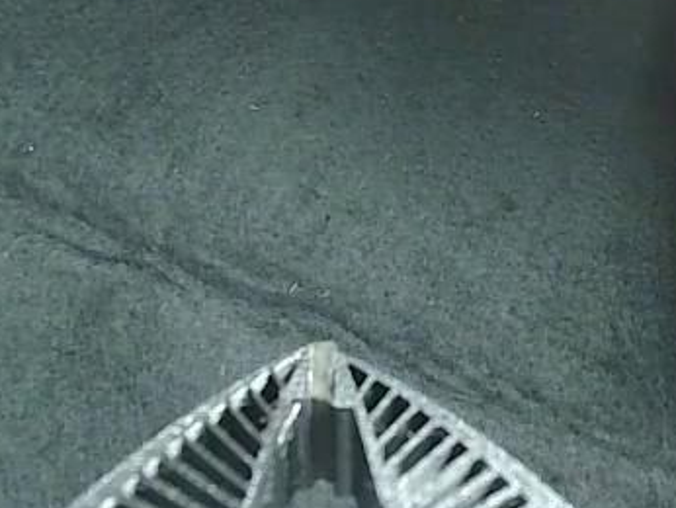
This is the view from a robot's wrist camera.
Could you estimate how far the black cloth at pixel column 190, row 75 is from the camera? ~0.235 m
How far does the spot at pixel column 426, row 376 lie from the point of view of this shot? ~0.200 m
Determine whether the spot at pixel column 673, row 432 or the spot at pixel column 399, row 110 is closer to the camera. The spot at pixel column 673, row 432
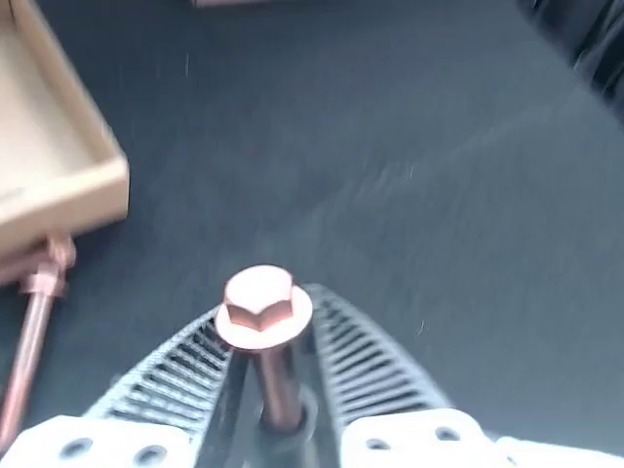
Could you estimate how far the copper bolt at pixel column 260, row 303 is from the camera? ~0.106 m
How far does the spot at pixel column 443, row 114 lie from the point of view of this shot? ~0.363 m
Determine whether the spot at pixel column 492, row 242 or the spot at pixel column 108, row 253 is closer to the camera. The spot at pixel column 108, row 253
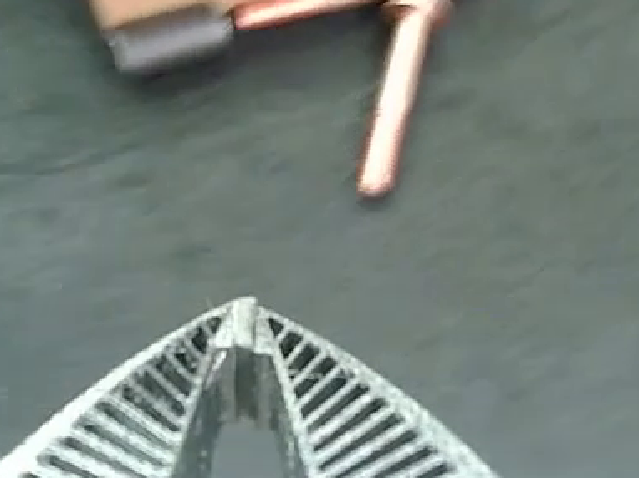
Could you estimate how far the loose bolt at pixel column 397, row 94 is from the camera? ~0.222 m
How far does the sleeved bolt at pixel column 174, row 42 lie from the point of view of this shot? ~0.221 m
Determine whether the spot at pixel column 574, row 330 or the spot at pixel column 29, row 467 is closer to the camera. The spot at pixel column 29, row 467
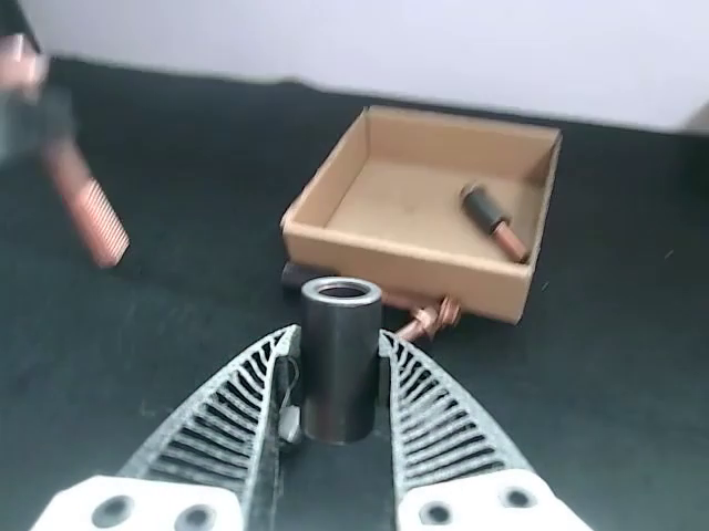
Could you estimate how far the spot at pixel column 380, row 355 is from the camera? ~0.124 m
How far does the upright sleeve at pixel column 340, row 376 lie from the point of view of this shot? ~0.119 m
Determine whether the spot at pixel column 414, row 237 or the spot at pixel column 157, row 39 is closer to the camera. The spot at pixel column 414, row 237
